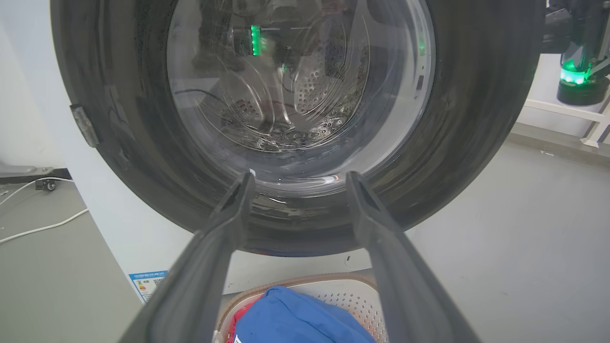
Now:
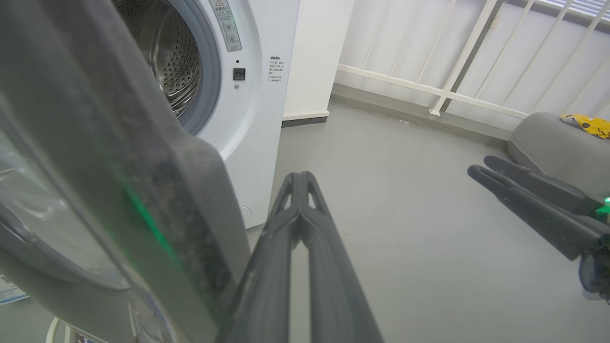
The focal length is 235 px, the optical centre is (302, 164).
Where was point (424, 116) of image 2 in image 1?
[575, 146]
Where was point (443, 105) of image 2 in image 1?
[603, 134]
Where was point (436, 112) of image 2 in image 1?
[593, 143]
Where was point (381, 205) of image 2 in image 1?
[545, 259]
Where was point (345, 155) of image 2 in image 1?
[480, 189]
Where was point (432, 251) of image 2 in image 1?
out of view
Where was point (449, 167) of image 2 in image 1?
out of view
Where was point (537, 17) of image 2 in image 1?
out of view
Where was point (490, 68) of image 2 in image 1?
out of view
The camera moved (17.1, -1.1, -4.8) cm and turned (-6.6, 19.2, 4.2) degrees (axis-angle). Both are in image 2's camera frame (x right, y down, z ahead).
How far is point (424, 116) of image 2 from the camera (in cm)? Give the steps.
Same point in image 1: (575, 146)
Lens distortion: too large to triangulate
Depth by eye ≈ 179.9 cm
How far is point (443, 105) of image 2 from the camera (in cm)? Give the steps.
Same point in image 1: (603, 134)
Lens distortion: too large to triangulate
Depth by eye ≈ 189.2 cm
